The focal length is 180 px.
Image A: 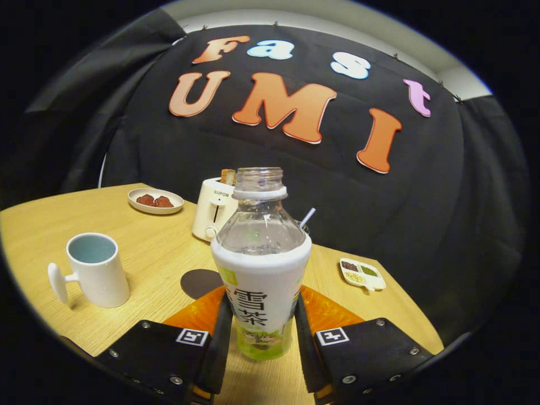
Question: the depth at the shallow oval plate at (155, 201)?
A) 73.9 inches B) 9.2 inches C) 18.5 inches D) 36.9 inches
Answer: C

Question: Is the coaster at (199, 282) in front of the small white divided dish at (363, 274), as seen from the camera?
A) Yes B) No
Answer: A

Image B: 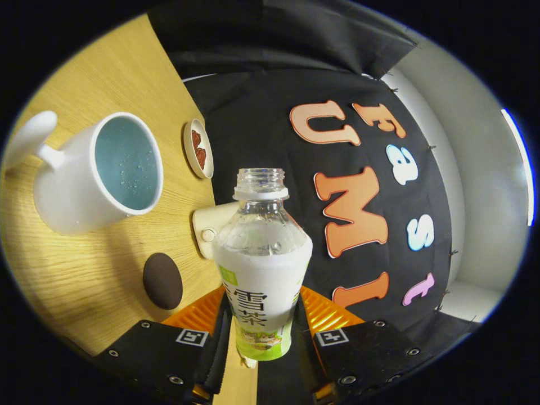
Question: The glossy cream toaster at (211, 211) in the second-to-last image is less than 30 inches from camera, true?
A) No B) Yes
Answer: B

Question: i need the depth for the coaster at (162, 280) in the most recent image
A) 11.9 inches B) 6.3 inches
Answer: B

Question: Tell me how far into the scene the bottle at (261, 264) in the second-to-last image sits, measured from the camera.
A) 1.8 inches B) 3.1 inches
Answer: B

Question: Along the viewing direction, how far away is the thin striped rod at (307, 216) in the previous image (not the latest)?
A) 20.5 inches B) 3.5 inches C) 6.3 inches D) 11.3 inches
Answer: A

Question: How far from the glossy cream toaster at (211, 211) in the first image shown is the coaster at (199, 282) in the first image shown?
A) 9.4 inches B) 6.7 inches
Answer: B

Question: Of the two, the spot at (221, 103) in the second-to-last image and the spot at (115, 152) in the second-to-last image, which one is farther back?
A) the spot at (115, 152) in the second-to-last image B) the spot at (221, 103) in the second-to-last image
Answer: A

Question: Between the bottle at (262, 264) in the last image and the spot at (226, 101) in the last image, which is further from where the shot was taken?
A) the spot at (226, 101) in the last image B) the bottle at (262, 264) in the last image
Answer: A

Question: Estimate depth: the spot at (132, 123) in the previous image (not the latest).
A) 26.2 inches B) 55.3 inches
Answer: A

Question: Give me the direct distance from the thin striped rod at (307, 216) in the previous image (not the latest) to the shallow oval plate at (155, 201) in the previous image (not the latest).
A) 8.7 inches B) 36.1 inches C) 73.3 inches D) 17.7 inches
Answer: D

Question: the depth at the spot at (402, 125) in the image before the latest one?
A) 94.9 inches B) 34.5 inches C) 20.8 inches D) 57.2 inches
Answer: C

